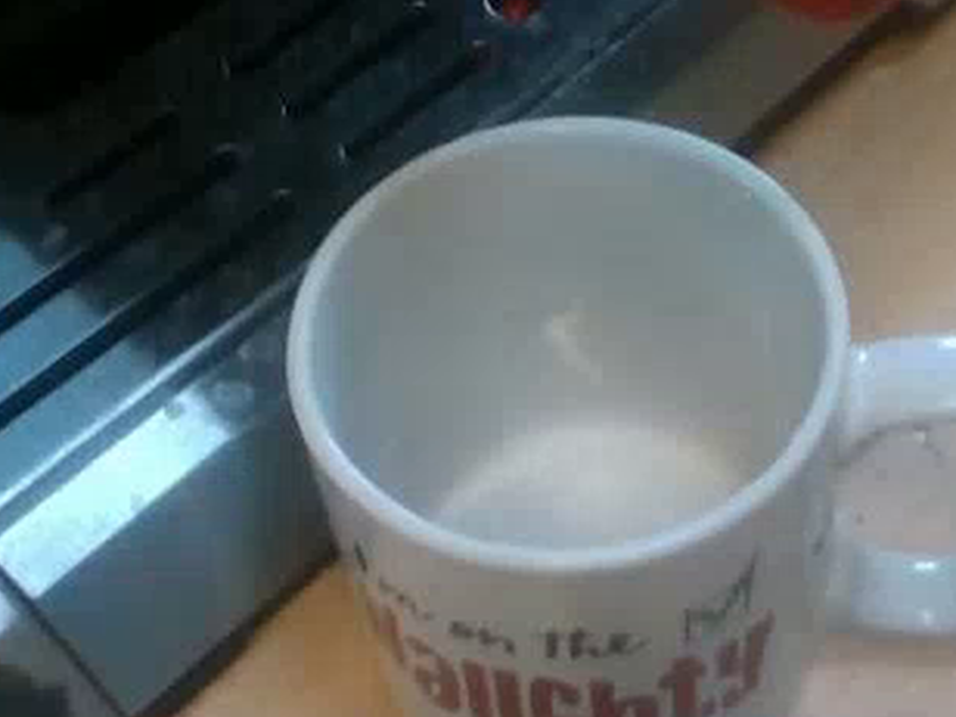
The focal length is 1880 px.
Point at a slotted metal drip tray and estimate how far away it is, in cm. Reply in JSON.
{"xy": [35, 200], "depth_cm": 33.0}
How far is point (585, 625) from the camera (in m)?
0.263
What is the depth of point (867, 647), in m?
0.343
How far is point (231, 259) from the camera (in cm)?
32.5
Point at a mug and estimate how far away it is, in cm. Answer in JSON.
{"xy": [581, 386], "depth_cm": 34.5}
